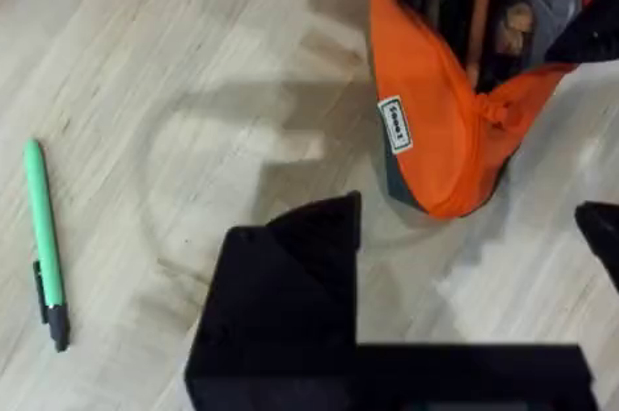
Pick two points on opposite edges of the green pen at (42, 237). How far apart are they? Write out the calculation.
Real size ≈ 14.4 cm
Opposite edges: (28, 141), (60, 351)
Size in the image = sqrt((60 - 28)^2 + (351 - 141)^2) = 212 px
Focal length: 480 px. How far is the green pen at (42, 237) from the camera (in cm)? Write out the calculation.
Distance = focal length * real size / size in the image = 480 * 14.4 / 212 = 32.6 cm
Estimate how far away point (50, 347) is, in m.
0.335
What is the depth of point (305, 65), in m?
0.352
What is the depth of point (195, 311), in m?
0.347
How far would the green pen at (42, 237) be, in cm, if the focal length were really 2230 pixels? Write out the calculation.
Distance = focal length * real size / size in the image = 2230 * 14.4 / 212 = 151.5 cm
